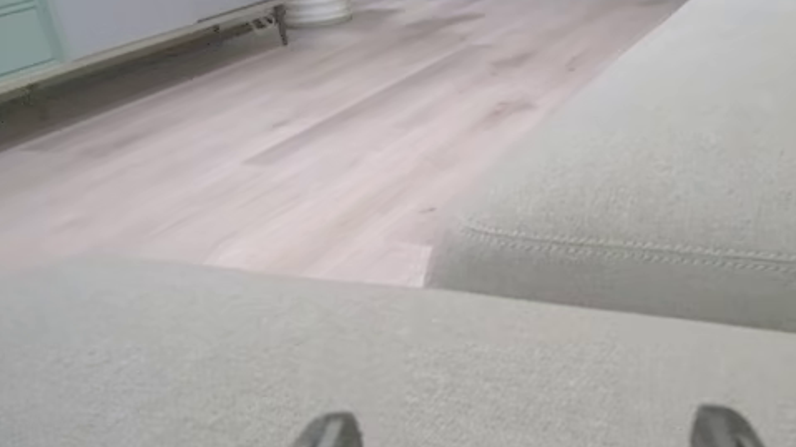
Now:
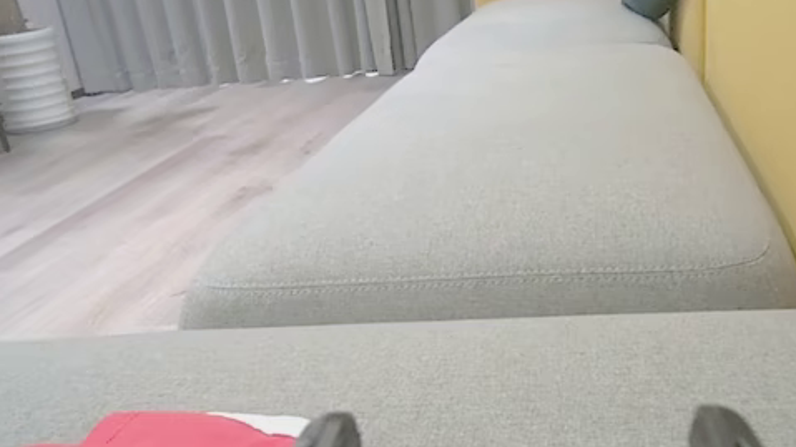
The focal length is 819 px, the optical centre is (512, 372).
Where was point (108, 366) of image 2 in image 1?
[341, 339]
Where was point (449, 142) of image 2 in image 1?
[779, 71]
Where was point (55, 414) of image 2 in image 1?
[264, 408]
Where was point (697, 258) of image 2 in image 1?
out of view
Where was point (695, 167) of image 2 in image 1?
out of view
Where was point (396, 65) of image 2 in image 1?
out of view
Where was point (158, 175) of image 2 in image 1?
[420, 81]
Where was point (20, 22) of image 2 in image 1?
out of view
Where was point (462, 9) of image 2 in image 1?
out of view
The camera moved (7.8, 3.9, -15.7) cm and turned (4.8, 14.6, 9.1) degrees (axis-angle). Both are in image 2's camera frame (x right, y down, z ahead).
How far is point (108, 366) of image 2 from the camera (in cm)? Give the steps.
Same point in image 1: (341, 339)
Lens distortion: small
Without the rotation = (341, 339) rotated by (-4.8, -14.6, -9.1) degrees = (108, 456)
Parallax in y = 456 - 366 = 90 px
Pixels from centre = 456 - 372 = 84 px
Depth = (focal length · move down - pixels from centre · move ahead) / parallax = (819 · 3.9 - 84 · (-15.7)) / 90 = (3194.1 - (-1318.8)) / 90 = 4512.9 / 90 = 50.1 cm
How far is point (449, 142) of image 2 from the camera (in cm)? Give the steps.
Same point in image 1: (779, 71)
Lens distortion: small
Without the rotation = (779, 71) rotated by (-4.8, -14.6, -9.1) degrees = (517, 138)
Parallax in x = 517 - 449 = 68 px
Pixels from centre = 517 - 512 = 5 px
Depth = (focal length · move right - pixels from centre · move ahead) / parallax = (819 · 7.8 - 5 · (-15.7)) / 68 = (6388.2 - (-78.5)) / 68 = 6466.7 / 68 = 95.1 cm
